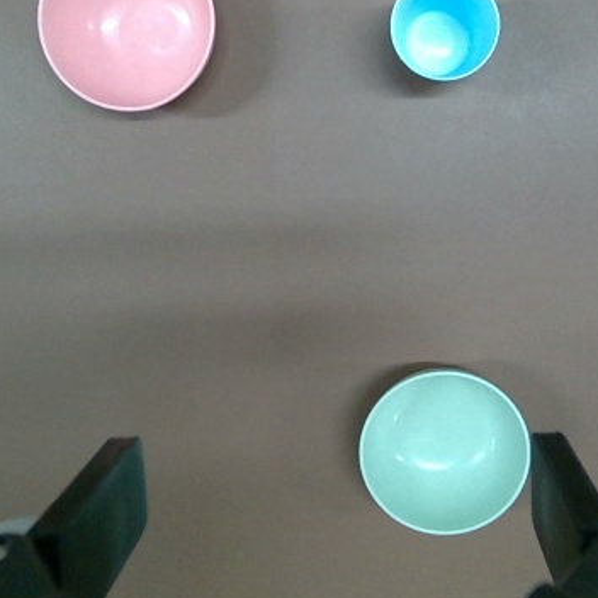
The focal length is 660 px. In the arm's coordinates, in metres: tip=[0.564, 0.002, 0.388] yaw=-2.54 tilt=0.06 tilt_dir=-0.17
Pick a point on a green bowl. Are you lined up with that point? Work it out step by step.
Green bowl: pixel (444, 442)
Spot straight below the gripper: (386, 238)
Offset right in the picture ≈ 0.049 m
Offset up in the picture ≈ -0.177 m
Picture right, in the arm's axes = (cos(yaw), sin(yaw)) = (cos(-2.54), sin(-2.54)) = (-0.824, -0.566)
Picture up, in the arm's axes = (-sin(yaw), cos(yaw)) = (0.566, -0.824)
Move = offset right × picture right + offset up × picture up = 0.049 × (-0.824, -0.566) + (-0.177) × (0.566, -0.824) = (-0.141, 0.118) m
Target = tip + move = (0.564, 0.002) + (-0.141, 0.118) = (0.423, 0.120) m
Length of the move = √((-0.141)² + 0.118²) = 0.184 m
Lined up (within 0.02 m)? 0.184 ≥ 0.02, so no
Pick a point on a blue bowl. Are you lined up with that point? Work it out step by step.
Blue bowl: pixel (444, 17)
Spot straight below the gripper: (386, 238)
Offset right in the picture ≈ 0.050 m
Offset up in the picture ≈ 0.182 m
Picture right, in the arm's axes = (cos(yaw), sin(yaw)) = (cos(-2.54), sin(-2.54)) = (-0.824, -0.566)
Picture up, in the arm's axes = (-sin(yaw), cos(yaw)) = (0.566, -0.824)
Move = offset right × picture right + offset up × picture up = 0.050 × (-0.824, -0.566) + 0.182 × (0.566, -0.824) = (0.062, -0.178) m
Target = tip + move = (0.564, 0.002) + (0.062, -0.178) = (0.626, -0.176) m
Length of the move = √(0.062² + (-0.178)²) = 0.188 m
Lined up (within 0.02 m)? 0.188 ≥ 0.02, so no
